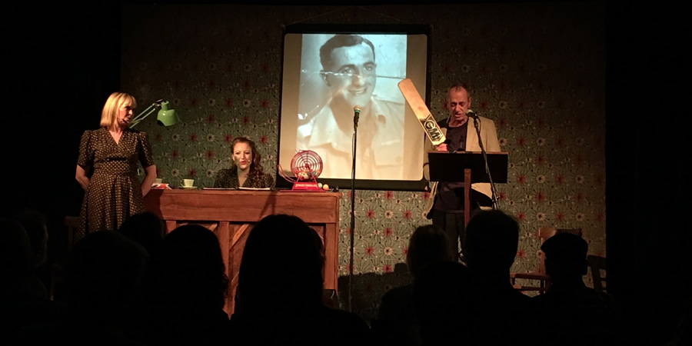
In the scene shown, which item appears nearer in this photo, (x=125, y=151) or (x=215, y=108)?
(x=125, y=151)

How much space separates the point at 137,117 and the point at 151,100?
0.39 metres

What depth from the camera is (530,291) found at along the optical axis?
5.40 m

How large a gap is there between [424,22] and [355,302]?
239 centimetres

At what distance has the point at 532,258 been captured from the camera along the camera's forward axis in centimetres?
534

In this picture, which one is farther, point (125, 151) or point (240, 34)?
point (240, 34)

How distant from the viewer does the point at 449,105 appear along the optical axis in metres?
4.37

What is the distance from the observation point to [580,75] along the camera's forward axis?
5.38 m

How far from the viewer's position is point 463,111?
4336mm

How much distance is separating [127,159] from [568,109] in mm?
3464

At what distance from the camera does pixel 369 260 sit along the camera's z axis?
544 centimetres

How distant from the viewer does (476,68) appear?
17.9 feet

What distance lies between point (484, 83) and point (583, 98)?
815mm

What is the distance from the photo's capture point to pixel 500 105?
5.43 m

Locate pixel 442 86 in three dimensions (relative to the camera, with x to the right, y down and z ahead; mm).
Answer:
(798, -715, 5445)

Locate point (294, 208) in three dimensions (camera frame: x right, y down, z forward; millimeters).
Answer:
(-336, 235, 4332)

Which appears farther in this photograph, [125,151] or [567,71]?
[567,71]

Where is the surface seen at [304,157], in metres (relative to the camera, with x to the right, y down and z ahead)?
(-0.34, -0.13, 5.29)

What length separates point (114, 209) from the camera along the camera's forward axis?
394 cm

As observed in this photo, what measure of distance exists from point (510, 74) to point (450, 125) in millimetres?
1286

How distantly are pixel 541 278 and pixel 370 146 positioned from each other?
5.80ft
